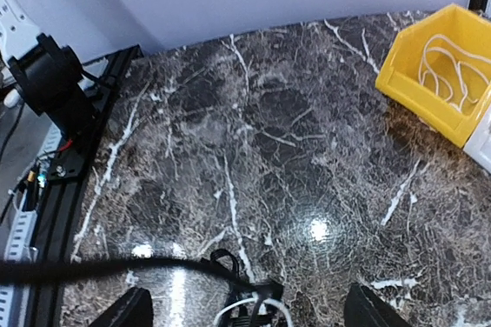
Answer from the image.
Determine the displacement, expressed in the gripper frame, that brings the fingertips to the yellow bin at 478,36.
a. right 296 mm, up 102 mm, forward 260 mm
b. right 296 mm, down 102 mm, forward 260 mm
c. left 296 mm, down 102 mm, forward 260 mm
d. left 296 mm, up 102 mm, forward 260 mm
a

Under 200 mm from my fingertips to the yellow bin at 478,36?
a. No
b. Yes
a

